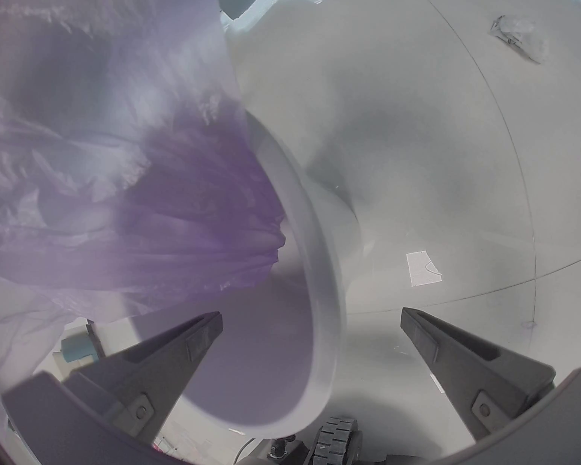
**Question:** Quick one: depth of the spot at pixel (408, 357)?
A: 13.3 cm B: 7.0 cm C: 25.2 cm
**Answer:** C: 25.2 cm

**Question:** Estimate the depth separation of the spot at pixel (345, 370) relative to the spot at pixel (432, 285).
A: 6.6 cm B: 9.4 cm
**Answer:** A: 6.6 cm

**Question:** Tell me how far into the scene the spot at pixel (483, 120) sits, measured from the camera.
A: 12.4 cm B: 25.0 cm C: 35.5 cm D: 17.6 cm
**Answer:** D: 17.6 cm

